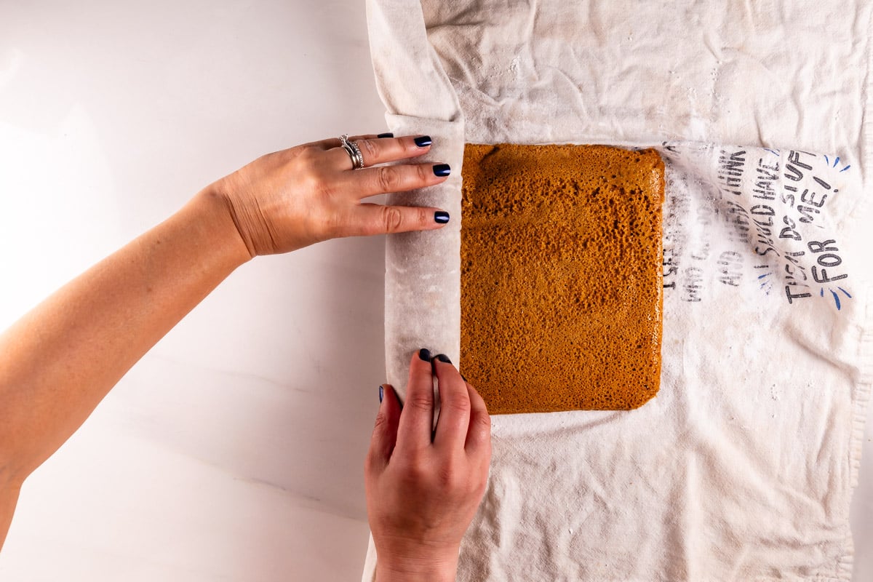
The baked sponge cake at (560, 278) has a width of 20.5 centimeters.
